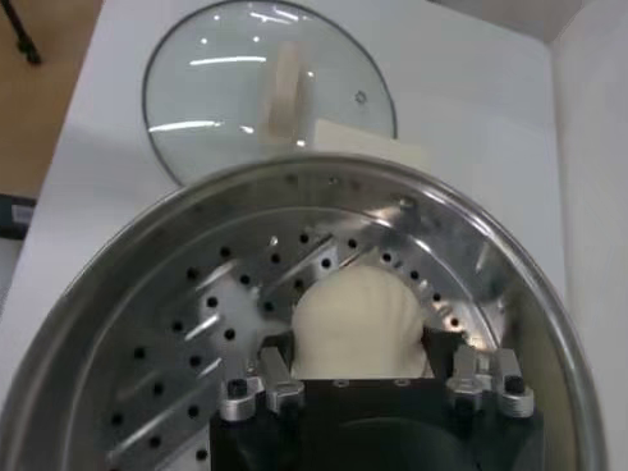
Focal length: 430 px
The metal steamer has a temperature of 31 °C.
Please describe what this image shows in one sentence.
A black gripper holds a white, bun-shaped object over a perforated metal steamer, with a round glass lid resting on the white table behind it.
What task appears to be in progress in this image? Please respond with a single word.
Grasping
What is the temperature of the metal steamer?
The temperature of the metal steamer is 31 °C.
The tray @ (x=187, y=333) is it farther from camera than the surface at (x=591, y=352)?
nope
